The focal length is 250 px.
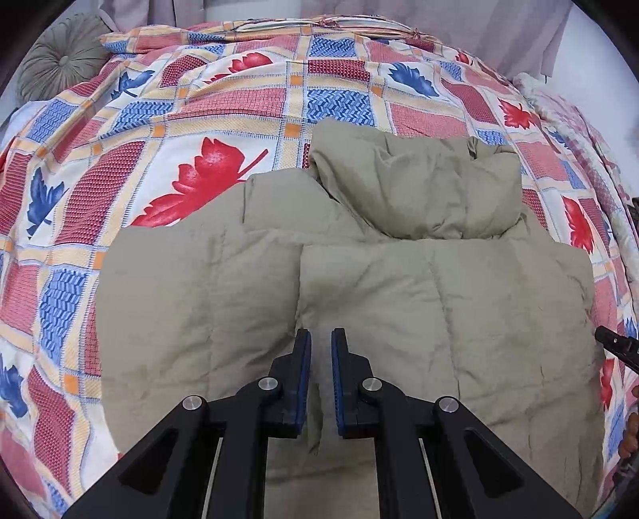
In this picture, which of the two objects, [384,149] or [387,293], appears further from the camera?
[384,149]

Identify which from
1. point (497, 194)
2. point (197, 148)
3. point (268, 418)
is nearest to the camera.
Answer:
point (268, 418)

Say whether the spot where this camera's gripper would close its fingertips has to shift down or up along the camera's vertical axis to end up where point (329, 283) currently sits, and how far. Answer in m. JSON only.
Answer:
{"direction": "up", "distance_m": 0.028}

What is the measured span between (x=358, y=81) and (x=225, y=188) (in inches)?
10.22

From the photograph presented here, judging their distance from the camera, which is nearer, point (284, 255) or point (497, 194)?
point (284, 255)

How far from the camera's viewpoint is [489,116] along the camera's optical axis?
339 millimetres

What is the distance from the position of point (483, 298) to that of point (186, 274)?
212 mm

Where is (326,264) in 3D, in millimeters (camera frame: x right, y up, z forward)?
(3, 5, 156)

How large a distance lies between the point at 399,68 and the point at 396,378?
474mm

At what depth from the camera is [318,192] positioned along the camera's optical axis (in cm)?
19.3

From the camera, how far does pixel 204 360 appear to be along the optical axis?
0.126 metres

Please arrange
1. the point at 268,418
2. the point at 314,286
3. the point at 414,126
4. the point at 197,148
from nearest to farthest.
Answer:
1. the point at 268,418
2. the point at 314,286
3. the point at 197,148
4. the point at 414,126

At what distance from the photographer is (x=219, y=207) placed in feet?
0.599

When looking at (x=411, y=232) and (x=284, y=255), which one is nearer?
(x=284, y=255)

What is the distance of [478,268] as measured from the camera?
17.1 cm

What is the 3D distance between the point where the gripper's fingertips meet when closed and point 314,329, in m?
0.013

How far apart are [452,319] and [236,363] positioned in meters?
0.144

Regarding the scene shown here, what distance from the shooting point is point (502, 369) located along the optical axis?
0.133 meters

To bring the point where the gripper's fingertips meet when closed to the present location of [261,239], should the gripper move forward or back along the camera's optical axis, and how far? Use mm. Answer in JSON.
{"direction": "forward", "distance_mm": 30}

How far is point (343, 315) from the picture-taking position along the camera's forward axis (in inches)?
5.88

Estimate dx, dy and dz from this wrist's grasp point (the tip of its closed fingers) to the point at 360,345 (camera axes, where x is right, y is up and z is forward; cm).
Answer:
(2.4, -0.9, 1.3)

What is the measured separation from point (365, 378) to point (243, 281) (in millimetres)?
96

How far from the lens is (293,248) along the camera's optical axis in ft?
0.529

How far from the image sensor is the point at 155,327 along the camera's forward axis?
5.15 inches

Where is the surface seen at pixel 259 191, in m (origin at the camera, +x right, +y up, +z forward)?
(-0.050, 0.064, 0.185)

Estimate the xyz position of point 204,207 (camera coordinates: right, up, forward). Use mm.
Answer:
(-100, 55, 187)

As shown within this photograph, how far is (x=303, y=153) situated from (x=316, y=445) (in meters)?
0.274
